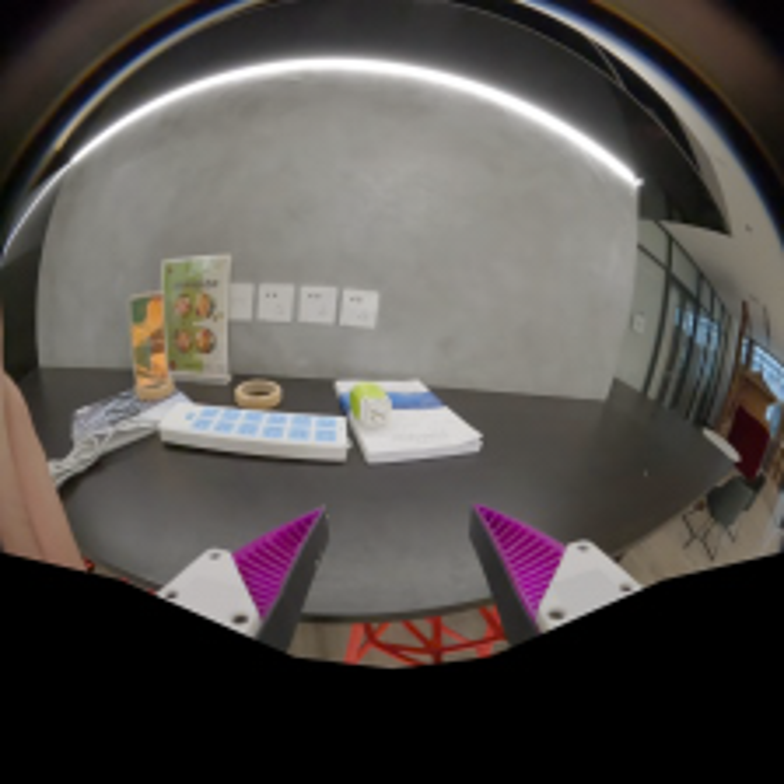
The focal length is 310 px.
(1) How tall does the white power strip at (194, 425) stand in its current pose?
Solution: It stands 0.037m high.
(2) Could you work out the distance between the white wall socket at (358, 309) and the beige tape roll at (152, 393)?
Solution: That's roughly 0.520m.
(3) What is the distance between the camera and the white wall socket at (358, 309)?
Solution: About 0.713m from the camera.
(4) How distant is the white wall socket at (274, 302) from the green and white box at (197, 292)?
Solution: That's roughly 0.197m.
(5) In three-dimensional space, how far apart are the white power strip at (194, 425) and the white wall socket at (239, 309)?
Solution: Best guess: 0.355m.
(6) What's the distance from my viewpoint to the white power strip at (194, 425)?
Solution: The depth is 0.416m.
